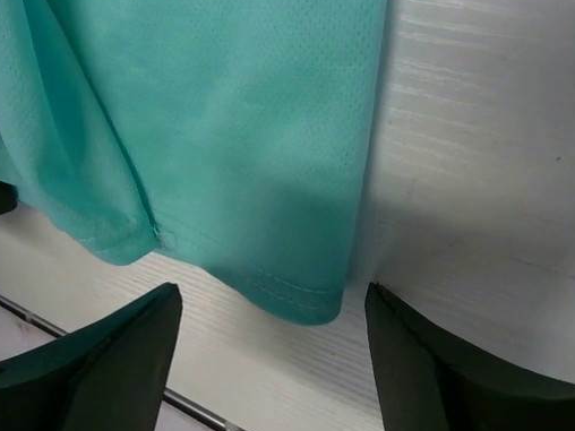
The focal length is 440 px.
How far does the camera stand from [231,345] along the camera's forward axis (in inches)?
7.82

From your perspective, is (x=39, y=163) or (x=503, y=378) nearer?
(x=503, y=378)

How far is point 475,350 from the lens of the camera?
8.9 centimetres

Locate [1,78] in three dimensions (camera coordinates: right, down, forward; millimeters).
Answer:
(-85, -40, 134)

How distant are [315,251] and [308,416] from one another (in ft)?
0.32

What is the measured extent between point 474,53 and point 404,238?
0.05 metres

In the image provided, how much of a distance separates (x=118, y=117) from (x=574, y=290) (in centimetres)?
15.4

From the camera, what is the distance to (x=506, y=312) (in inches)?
4.96

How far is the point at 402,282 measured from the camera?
0.14m

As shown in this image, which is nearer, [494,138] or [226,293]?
[494,138]

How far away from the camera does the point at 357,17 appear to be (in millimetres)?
109

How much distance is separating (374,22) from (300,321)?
0.10 m

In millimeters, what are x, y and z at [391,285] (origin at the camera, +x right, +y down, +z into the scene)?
(33, 23, 141)

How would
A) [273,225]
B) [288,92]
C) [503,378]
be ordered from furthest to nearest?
[273,225], [288,92], [503,378]

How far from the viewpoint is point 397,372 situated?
10.5 cm

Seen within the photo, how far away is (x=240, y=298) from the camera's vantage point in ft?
0.59

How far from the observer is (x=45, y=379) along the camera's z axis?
68 millimetres

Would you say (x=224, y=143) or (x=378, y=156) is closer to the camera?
(x=378, y=156)

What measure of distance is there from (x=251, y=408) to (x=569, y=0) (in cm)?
20.3

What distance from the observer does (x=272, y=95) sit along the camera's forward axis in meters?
0.13

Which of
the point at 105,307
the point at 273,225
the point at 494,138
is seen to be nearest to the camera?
the point at 494,138

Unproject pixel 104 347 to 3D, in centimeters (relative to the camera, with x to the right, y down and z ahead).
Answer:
(-3.7, 2.7, 8.9)

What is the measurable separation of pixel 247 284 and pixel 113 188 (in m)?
0.06
